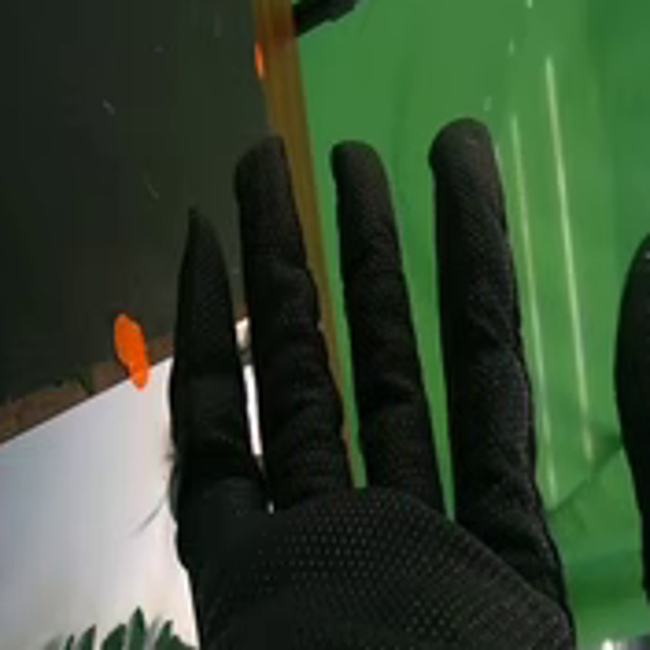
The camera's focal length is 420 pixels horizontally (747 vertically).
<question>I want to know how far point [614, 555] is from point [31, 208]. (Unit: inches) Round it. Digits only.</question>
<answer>55</answer>
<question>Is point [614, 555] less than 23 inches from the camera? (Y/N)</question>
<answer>N</answer>
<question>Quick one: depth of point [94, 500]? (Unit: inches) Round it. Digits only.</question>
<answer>7</answer>
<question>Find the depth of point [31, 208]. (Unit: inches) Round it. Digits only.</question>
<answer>6</answer>
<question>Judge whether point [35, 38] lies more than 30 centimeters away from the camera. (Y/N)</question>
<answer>N</answer>
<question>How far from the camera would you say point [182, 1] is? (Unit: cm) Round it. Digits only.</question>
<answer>28</answer>
